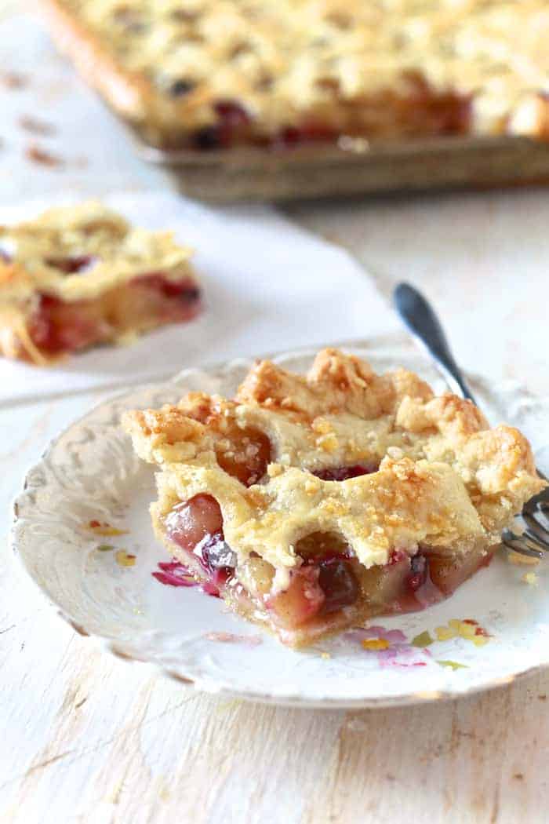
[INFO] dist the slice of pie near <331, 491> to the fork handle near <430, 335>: 0.138 meters
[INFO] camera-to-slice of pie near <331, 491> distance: 0.449 meters
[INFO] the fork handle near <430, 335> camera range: 0.574 meters
